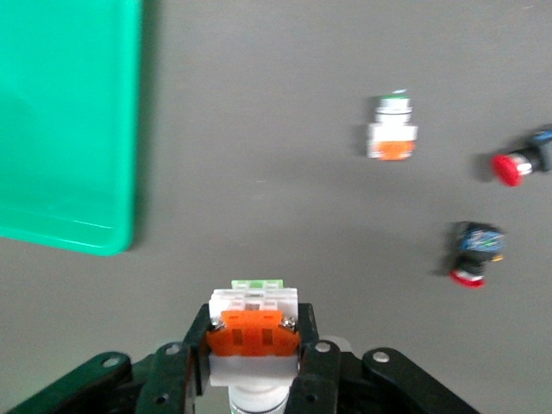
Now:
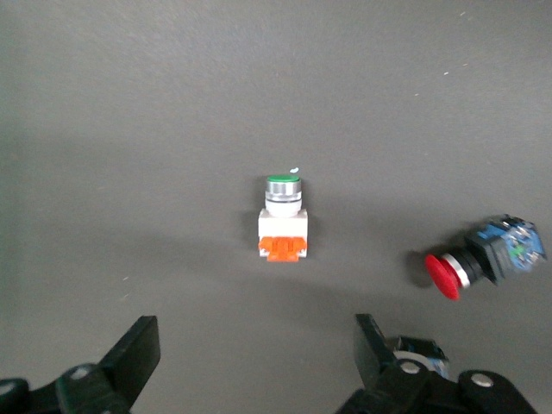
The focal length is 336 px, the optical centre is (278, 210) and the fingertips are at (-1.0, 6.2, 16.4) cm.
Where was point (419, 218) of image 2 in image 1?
[491, 127]
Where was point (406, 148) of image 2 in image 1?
[489, 71]
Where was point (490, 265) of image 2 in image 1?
[543, 159]
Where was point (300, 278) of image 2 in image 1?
[400, 173]
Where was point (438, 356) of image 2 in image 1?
[499, 229]
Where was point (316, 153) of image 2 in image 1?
[419, 77]
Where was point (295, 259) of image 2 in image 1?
[399, 158]
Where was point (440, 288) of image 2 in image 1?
[503, 179]
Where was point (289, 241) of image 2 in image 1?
[395, 145]
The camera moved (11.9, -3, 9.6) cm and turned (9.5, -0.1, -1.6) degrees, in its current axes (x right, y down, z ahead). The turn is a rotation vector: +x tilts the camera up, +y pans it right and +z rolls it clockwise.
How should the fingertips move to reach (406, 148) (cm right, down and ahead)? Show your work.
Same point in image 1: (489, 71)
Lens distortion: small
With the camera's turn undone = (489, 71) rotated by (-9.5, 0.1, 1.6) degrees = (482, 138)
Parallax in x = 482 - 406 = 76 px
Pixels from centre = 482 - 278 = 204 px
Depth = (focal length · move right - pixels from centre · move ahead) / parallax = (336 · 11.9 - 204 · 9.6) / 76 = (3998.4 - 1958.4) / 76 = 2040 / 76 = 26.8 cm
Right of the camera = (x - centre x) · depth / focal length = (406 - 278) · 26.8 / 336 = 10.2 cm
Down from the camera = (y - centre y) · depth / focal length = (148 - 210) · 26.8 / 336 = -4.9 cm
Offset = (right, down, depth) - fingertips = (10.2, -4.9, 26.8) - (-1.0, 6.2, 16.4) = (11.2, -11.1, 10.4) cm
Would the fingertips close on that exact spot? no
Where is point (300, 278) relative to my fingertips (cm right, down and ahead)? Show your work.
Same point in image 1: (400, 173)
Lens distortion: small
With the camera's turn undone = (400, 173) rotated by (-9.5, 0.1, 1.6) degrees = (400, 232)
Parallax in x = 400 - 300 = 100 px
Pixels from centre = 400 - 278 = 122 px
Depth = (focal length · move right - pixels from centre · move ahead) / parallax = (336 · 11.9 - 122 · 9.6) / 100 = (3998.4 - 1171.2) / 100 = 2827.2 / 100 = 28.3 cm
Right of the camera = (x - centre x) · depth / focal length = (300 - 278) · 28.3 / 336 = 1.9 cm
Down from the camera = (y - centre y) · depth / focal length = (278 - 210) · 28.3 / 336 = 5.7 cm
Offset = (right, down, depth) - fingertips = (1.9, 5.7, 28.3) - (-1.0, 6.2, 16.4) = (2.9, -0.5, 11.9) cm
Would the fingertips close on that exact spot? no
